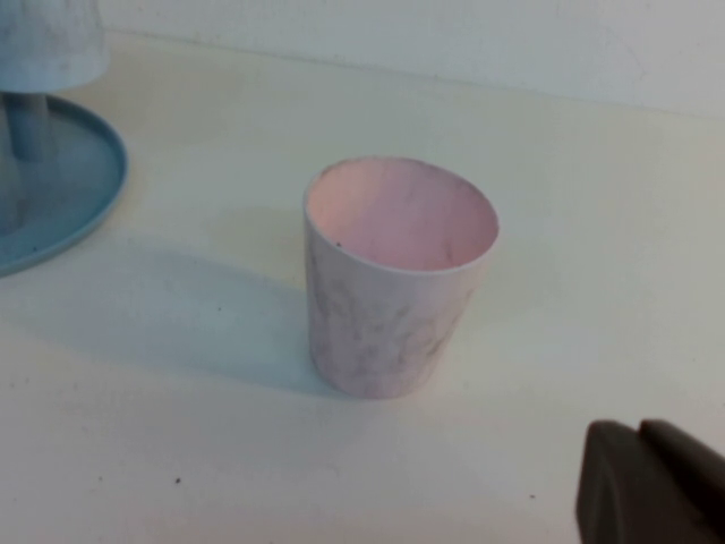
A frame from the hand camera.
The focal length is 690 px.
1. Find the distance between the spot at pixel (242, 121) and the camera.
Approximately 48.9 cm.
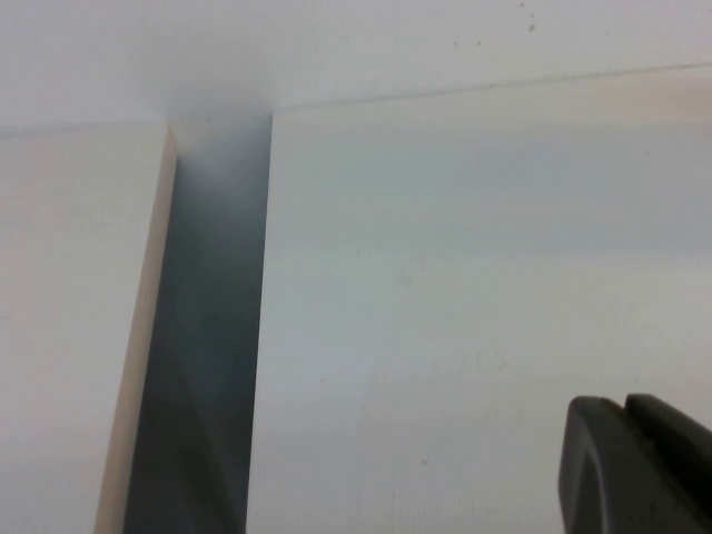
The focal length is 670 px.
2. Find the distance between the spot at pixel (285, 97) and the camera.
Approximately 63.3 cm.
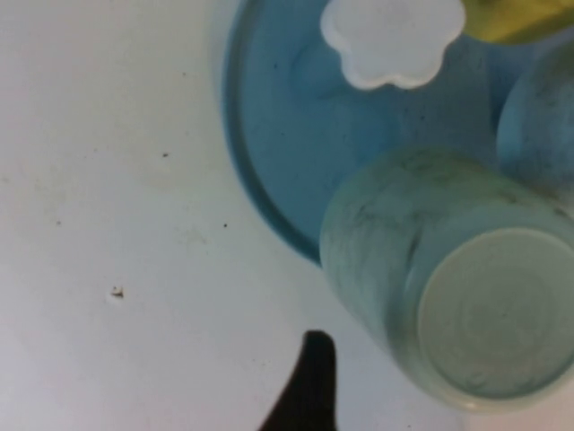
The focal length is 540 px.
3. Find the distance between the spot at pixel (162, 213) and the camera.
Approximately 28.0 cm.
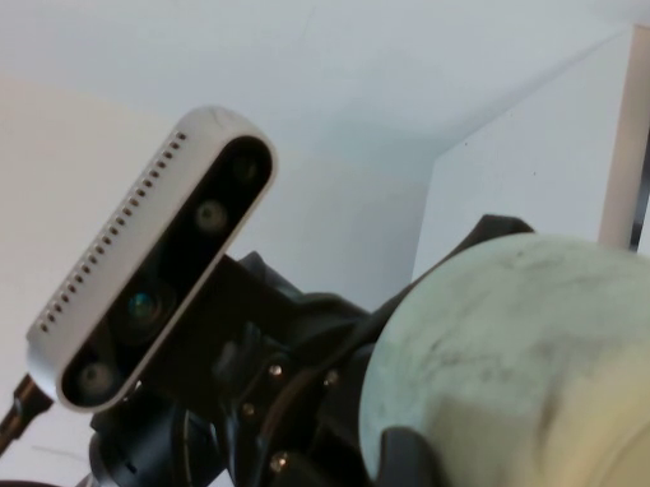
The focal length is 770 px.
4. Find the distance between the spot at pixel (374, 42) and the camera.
Approximately 97.9 cm.
